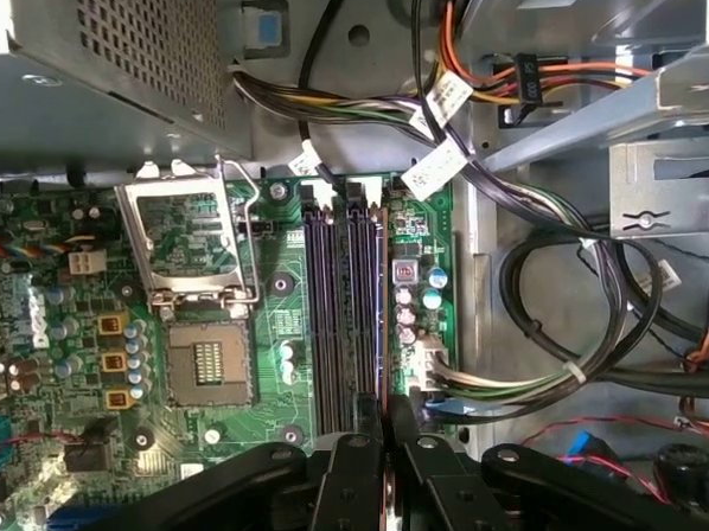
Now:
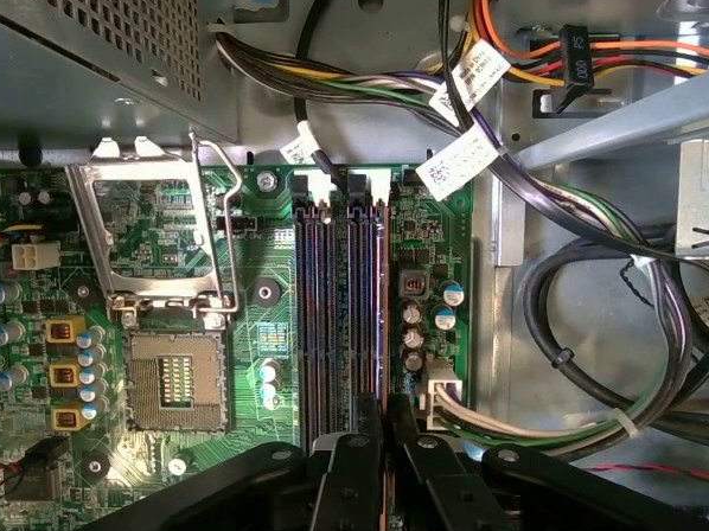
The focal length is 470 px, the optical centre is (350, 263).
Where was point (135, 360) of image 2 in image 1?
[173, 347]
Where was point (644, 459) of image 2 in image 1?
[609, 413]
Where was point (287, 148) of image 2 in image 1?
[294, 163]
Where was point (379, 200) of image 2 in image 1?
[373, 203]
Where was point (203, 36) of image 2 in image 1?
[224, 76]
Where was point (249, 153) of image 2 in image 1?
[262, 168]
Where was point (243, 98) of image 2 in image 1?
[255, 122]
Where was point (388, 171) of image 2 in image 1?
[379, 178]
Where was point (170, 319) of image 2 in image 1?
[201, 311]
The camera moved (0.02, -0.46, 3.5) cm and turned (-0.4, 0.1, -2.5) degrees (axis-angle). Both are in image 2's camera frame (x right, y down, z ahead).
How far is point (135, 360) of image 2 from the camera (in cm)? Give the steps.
Match in image 1: (173, 347)
Lens distortion: small
Without the rotation = (173, 347) rotated by (0.4, -0.1, 2.5) degrees = (169, 336)
Parallax in x = 169 - 135 = 34 px
Pixels from centre = 169 - 350 = -181 px
Depth = (focal length · move right - pixels from centre · move ahead) / parallax = (470 · 0.02 - (-181) · 3.5) / 34 = (9.4 - (-633.5)) / 34 = 642.9 / 34 = 18.9 cm
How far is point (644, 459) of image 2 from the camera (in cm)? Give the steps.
Match in image 1: (609, 413)
Lens distortion: small
Without the rotation = (609, 413) rotated by (0.4, -0.1, 2.5) degrees = (601, 420)
Parallax in x = 601 - 644 = -43 px
Pixels from centre = 601 - 350 = 251 px
Depth = (focal length · move right - pixels from centre · move ahead) / parallax = (470 · 0.02 - 251 · 3.5) / (-43) = (9.4 - 878.5) / (-43) = -869.1 / (-43) = 20.2 cm
